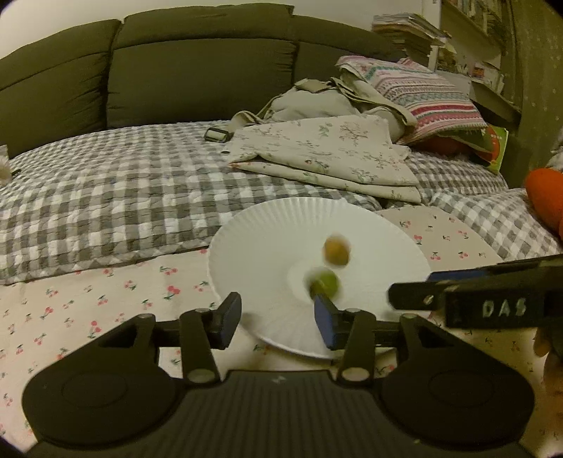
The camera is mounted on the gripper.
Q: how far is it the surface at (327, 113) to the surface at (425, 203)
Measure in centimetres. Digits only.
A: 28.7
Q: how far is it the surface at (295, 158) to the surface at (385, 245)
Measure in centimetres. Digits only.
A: 16.5
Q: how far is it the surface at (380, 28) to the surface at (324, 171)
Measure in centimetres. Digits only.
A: 108.6
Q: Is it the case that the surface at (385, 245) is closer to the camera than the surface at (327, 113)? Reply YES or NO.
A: YES
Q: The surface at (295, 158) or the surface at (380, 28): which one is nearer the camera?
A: surface at (295, 158)
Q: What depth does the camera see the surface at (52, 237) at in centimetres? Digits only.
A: 21.9
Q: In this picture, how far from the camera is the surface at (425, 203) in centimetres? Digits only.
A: 39.4
